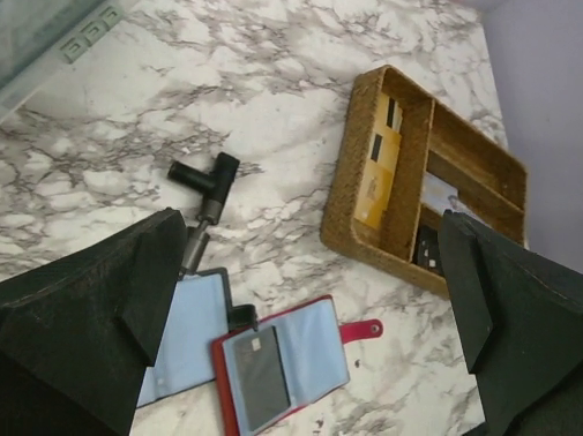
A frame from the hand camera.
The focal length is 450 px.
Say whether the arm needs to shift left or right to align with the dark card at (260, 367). Left, judging by the image.
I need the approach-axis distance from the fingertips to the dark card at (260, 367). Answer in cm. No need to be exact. About 5 cm, forward only.
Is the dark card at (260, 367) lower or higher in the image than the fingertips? The dark card at (260, 367) is lower in the image.
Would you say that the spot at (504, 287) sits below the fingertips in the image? Yes.
